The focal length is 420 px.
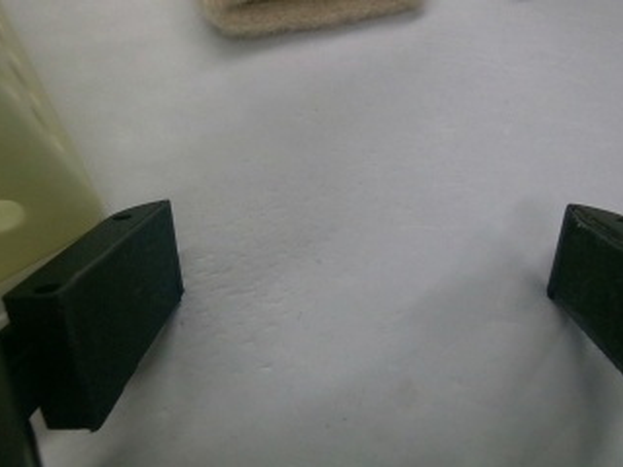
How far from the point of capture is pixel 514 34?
134 millimetres

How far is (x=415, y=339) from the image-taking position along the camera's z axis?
94 millimetres

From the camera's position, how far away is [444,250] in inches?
4.07

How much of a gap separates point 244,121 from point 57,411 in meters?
0.084

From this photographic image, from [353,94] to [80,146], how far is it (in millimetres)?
78

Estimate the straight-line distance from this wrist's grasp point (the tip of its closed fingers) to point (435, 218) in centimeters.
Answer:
1.6

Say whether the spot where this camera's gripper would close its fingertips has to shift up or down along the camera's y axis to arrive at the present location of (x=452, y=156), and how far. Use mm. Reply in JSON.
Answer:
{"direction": "up", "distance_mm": 23}

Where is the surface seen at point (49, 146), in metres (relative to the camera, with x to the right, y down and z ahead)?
(-0.051, -0.017, 0.086)

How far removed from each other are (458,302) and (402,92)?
65mm

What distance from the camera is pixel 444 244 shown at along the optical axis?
0.341ft

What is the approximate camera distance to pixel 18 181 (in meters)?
0.083

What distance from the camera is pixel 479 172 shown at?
0.369 feet

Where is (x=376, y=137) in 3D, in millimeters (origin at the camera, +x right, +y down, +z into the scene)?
(19, -27, 118)

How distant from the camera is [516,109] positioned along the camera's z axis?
121 millimetres

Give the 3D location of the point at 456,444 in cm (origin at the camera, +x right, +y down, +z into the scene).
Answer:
(3.0, 4.4, 8.5)

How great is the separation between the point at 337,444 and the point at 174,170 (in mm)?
79

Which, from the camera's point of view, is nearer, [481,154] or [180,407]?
[180,407]

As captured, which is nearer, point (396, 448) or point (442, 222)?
point (396, 448)

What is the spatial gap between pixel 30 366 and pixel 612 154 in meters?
0.142

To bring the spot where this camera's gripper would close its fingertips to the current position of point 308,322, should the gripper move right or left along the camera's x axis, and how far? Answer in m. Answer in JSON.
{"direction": "left", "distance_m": 0.018}

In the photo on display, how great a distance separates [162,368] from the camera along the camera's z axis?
0.310ft

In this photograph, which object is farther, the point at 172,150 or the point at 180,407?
the point at 172,150

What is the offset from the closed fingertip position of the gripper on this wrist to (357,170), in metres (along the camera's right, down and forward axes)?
(-0.005, -0.019, 0.003)

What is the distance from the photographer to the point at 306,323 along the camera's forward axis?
0.097 metres

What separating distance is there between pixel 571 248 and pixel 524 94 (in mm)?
66
